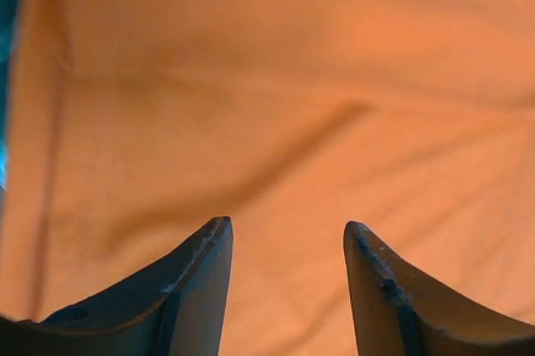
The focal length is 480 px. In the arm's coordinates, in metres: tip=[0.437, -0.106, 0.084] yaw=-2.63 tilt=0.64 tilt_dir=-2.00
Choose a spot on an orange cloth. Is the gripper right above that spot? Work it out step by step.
Orange cloth: pixel (415, 56)
Spot straight below the gripper: (207, 148)
Offset right in the picture ≈ 0.106 m
Offset up in the picture ≈ 0.026 m
Picture right, in the arm's axes = (cos(yaw), sin(yaw)) = (cos(-2.63), sin(-2.63)) = (-0.872, -0.490)
Picture up, in the arm's axes = (-sin(yaw), cos(yaw)) = (0.490, -0.872)
Move = offset right * picture right + offset up * picture up = 0.106 * (-0.872, -0.490) + 0.026 * (0.490, -0.872) = (-0.080, -0.075) m
Goal = tip + move = (0.437, -0.106) + (-0.080, -0.075) = (0.357, -0.181) m
Distance to move = sqrt((-0.080)^2 + (-0.075)^2) = 0.110 m
Lined up (within 0.02 m)? 0.110 >= 0.02, so no
